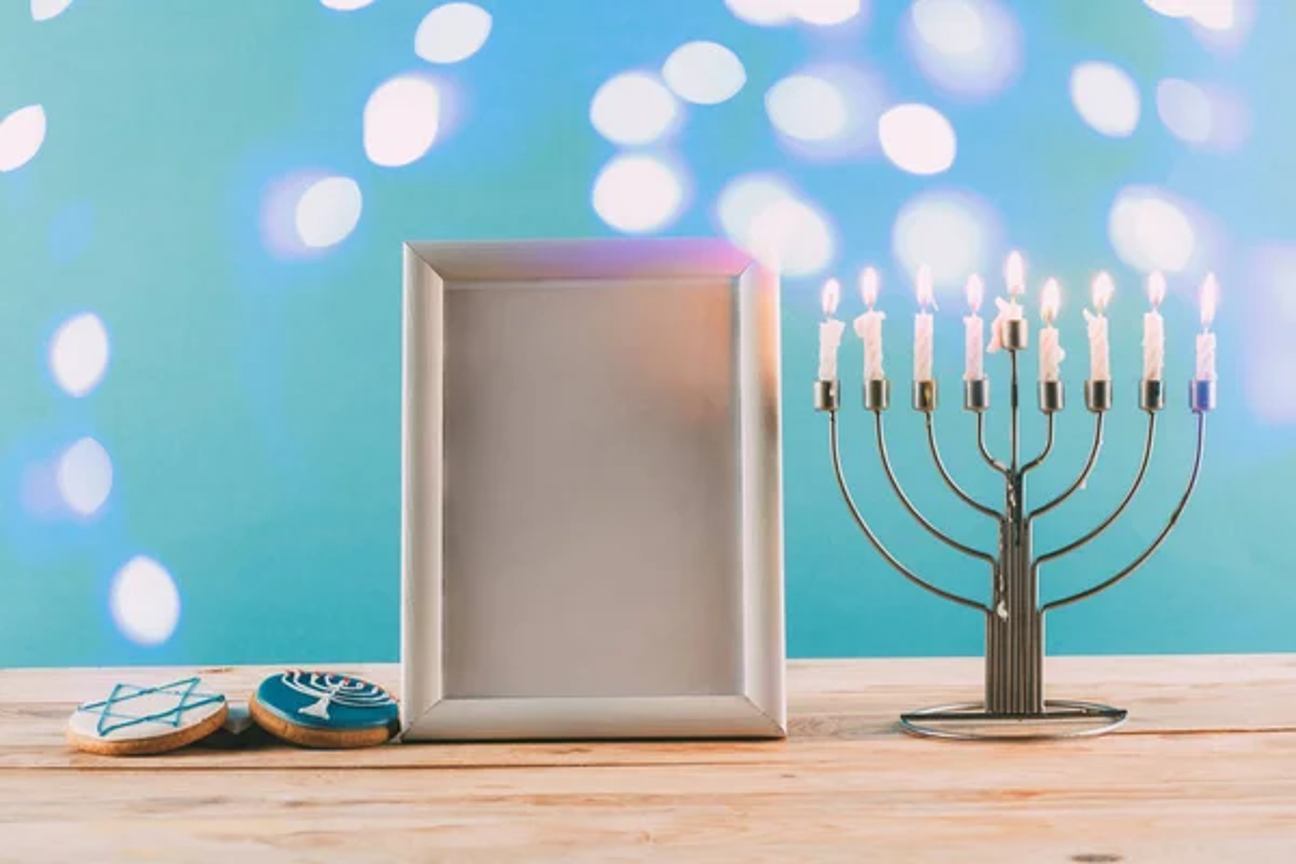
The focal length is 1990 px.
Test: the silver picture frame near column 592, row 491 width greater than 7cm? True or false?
True.

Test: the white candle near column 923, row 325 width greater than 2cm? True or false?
False.

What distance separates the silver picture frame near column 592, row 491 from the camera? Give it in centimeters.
84.5cm.

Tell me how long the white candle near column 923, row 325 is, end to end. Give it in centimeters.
5.0cm.

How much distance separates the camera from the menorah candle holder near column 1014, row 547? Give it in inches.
34.0in.

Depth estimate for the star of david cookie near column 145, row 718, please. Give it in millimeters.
817mm.

